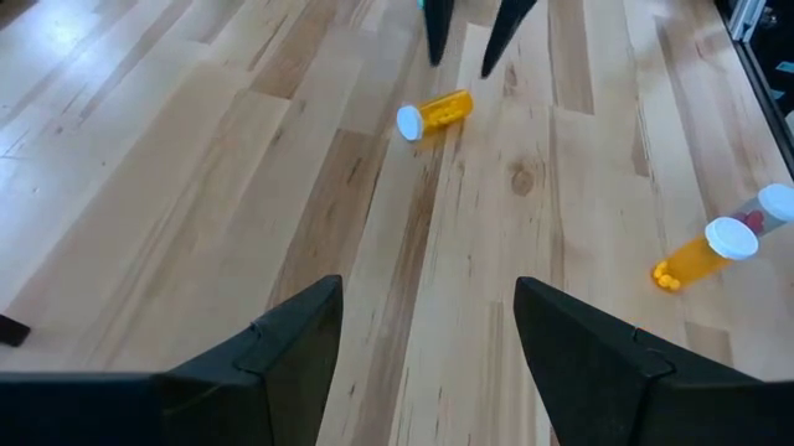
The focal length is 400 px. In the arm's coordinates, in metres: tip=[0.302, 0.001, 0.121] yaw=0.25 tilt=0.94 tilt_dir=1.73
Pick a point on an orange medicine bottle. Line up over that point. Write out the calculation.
Orange medicine bottle: pixel (726, 245)
Spot straight below the gripper: (388, 396)
Offset right in the image ≈ 0.192 m
Offset up in the image ≈ 0.076 m
Image right, in the arm's axes = (cos(yaw), sin(yaw)) = (cos(0.25), sin(0.25)) = (0.969, 0.247)
Image up, in the arm's axes = (-sin(yaw), cos(yaw)) = (-0.247, 0.969)
Move = offset right × image right + offset up × image up = 0.192 × (0.969, 0.247) + 0.076 × (-0.247, 0.969) = (0.167, 0.121) m
Goal = tip + move = (0.302, 0.001) + (0.167, 0.121) = (0.469, 0.122) m
Length of the move = √(0.167² + 0.121²) = 0.206 m
Already lined up (within 0.02 m)? 0.206 ≥ 0.02, so no
